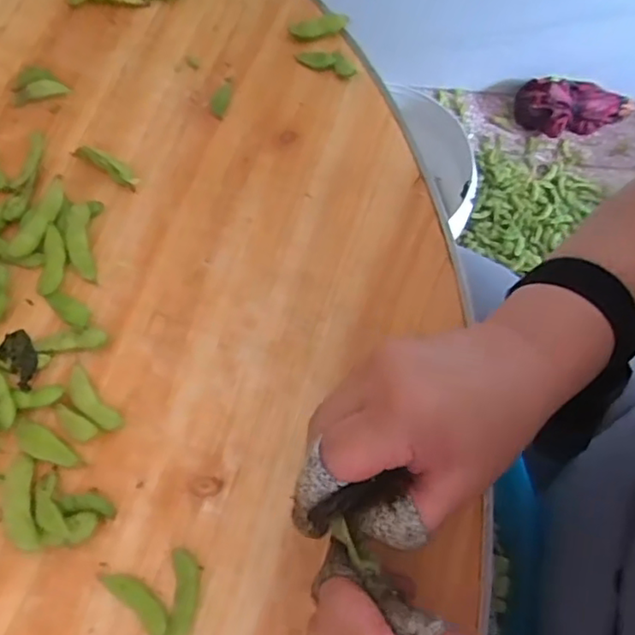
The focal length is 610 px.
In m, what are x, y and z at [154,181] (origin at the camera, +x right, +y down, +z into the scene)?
(-0.109, -0.091, 0.413)

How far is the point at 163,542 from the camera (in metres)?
0.321

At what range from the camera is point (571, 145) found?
1336 mm

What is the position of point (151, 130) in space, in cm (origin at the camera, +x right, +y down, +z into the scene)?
(-11.6, -13.1, 43.3)

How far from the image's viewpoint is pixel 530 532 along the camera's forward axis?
1.443 feet

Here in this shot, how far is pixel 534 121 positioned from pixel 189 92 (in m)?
1.091

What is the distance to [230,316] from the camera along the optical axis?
0.372 metres

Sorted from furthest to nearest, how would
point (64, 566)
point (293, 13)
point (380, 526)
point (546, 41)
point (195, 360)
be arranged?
point (546, 41) > point (293, 13) > point (195, 360) > point (64, 566) > point (380, 526)

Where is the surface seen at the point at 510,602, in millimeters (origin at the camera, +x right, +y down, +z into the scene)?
(139, 205, 434)

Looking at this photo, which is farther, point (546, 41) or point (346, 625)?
point (546, 41)

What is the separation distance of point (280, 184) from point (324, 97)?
8.0cm

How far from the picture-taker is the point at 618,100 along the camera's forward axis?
1.312 m

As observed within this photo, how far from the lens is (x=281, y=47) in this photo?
45.8cm

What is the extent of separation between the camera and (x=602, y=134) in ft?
4.372

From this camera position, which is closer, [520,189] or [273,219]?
[273,219]

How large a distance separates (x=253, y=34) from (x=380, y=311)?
0.798 ft

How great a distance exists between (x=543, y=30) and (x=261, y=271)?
114.2 cm

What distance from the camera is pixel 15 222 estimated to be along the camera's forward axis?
0.394 metres

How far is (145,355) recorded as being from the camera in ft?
1.191

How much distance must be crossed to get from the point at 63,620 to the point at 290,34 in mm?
405

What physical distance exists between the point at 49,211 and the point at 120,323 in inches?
3.45

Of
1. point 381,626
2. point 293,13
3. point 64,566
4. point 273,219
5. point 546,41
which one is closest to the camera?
point 381,626
